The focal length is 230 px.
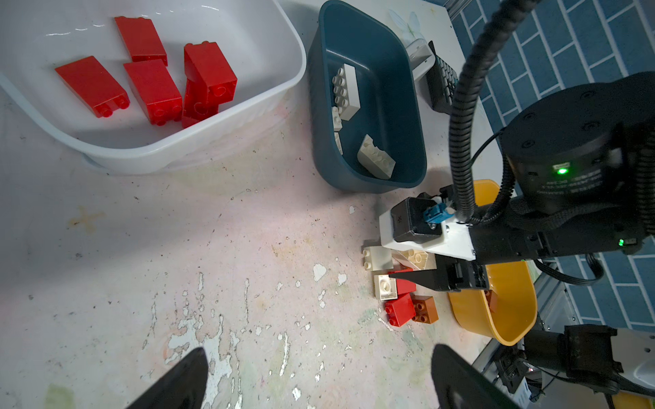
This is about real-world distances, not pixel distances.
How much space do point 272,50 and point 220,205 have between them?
19.9cm

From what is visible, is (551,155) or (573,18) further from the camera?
(573,18)

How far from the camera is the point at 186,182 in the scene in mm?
240

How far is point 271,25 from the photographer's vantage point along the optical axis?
0.28 m

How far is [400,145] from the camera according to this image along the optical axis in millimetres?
369

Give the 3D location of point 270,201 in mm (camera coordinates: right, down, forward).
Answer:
(-60, -24, 280)

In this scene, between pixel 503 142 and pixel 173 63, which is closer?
pixel 503 142

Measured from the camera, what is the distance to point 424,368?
1.142 feet

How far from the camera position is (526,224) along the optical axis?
6.93 inches

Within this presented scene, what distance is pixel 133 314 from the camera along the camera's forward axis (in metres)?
0.20

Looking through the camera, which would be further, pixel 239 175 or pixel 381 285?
pixel 381 285

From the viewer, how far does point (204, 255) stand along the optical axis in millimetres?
236

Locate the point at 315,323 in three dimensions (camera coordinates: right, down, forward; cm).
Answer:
(-0.6, 11.5, 27.9)

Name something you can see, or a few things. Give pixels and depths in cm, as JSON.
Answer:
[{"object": "teal tub", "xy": [386, 106], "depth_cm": 39.8}]

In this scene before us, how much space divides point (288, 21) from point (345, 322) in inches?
13.63

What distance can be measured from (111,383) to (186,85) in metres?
0.26

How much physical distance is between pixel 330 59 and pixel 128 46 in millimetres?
263

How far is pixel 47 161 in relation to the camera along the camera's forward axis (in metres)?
0.19
